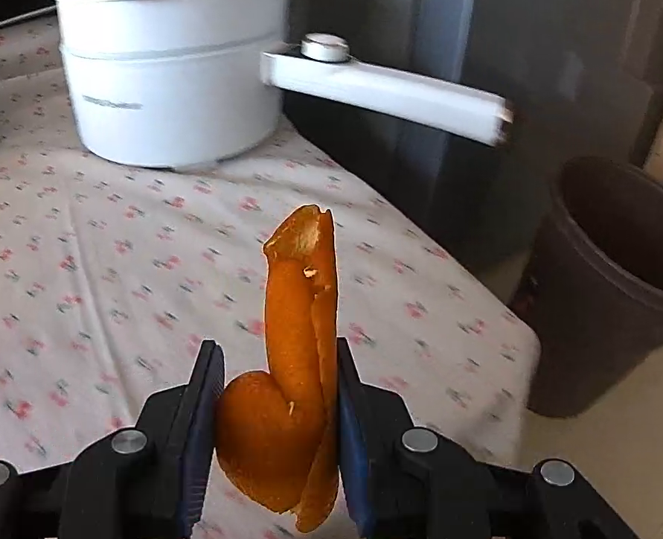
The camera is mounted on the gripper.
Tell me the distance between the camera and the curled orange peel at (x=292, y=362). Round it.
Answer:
About 10 centimetres
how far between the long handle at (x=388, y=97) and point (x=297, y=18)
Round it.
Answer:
About 36 centimetres
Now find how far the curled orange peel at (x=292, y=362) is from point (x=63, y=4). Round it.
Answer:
About 38 centimetres
